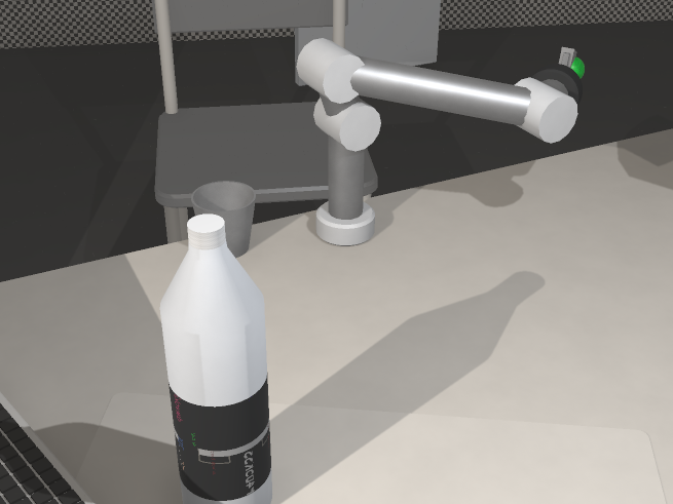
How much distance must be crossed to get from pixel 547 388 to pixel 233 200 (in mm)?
507

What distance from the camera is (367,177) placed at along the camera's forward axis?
1.867 m

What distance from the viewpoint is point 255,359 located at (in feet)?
2.616

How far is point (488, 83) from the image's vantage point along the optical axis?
1.196 metres

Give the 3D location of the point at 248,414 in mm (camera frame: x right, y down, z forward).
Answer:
(-77, 142, 818)

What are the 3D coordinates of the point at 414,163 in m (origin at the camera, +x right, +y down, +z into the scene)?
(0.242, -0.274, 2.929)

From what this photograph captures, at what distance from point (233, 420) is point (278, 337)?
1.080ft

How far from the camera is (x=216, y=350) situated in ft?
2.519

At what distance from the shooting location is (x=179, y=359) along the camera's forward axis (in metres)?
0.783

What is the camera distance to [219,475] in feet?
2.768

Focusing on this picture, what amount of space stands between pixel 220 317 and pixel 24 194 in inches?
85.15

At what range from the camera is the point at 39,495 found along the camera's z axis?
2.937 ft

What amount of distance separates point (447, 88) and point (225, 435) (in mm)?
570

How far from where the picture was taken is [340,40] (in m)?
2.082
